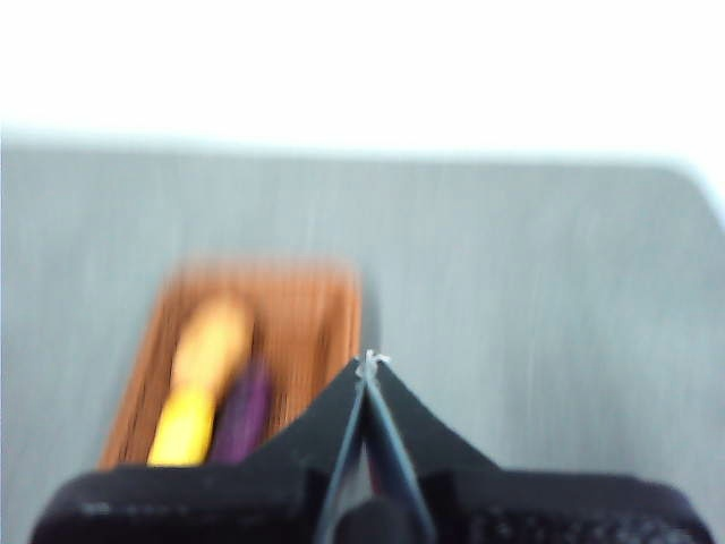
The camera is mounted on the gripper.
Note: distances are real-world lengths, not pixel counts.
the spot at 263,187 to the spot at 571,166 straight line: 44.5 cm.
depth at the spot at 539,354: 54.0 cm.
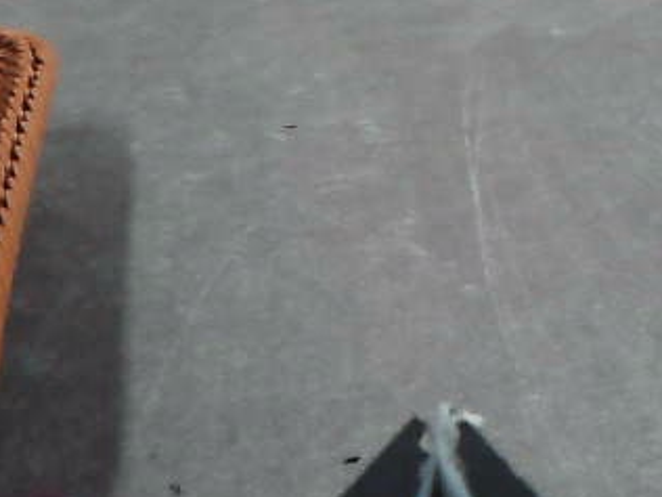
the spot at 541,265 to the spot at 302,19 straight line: 32.4 cm.
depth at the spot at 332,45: 60.7 cm.
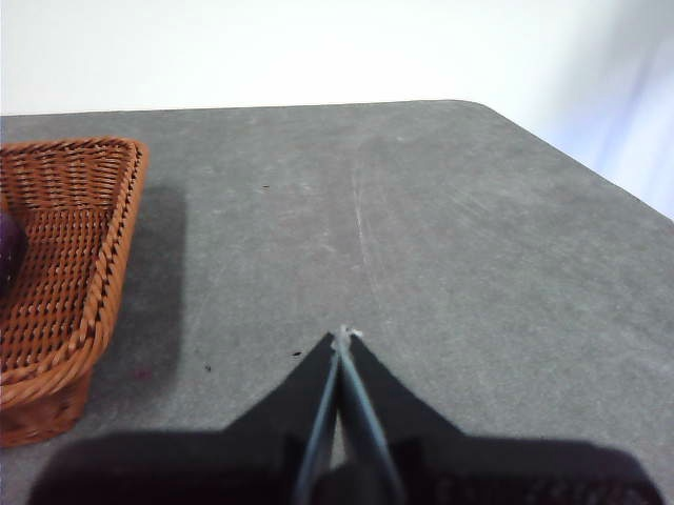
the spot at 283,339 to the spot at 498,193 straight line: 31.1 cm.
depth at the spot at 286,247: 40.3 cm.
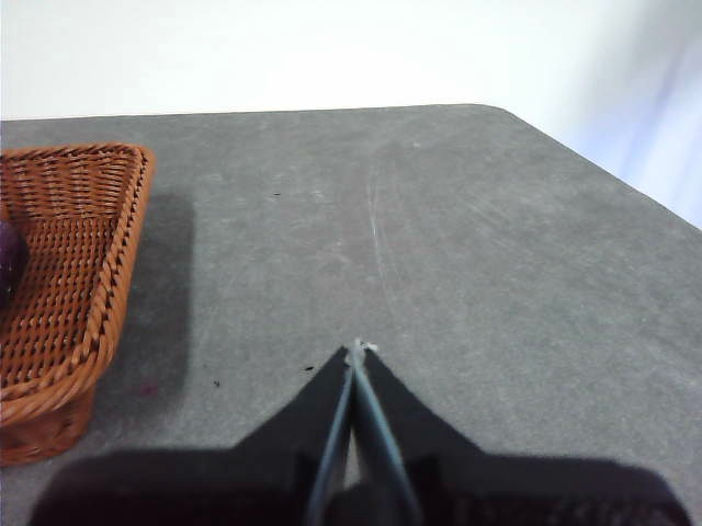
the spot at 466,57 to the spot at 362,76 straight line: 15.7 cm.
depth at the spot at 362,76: 71.9 cm.
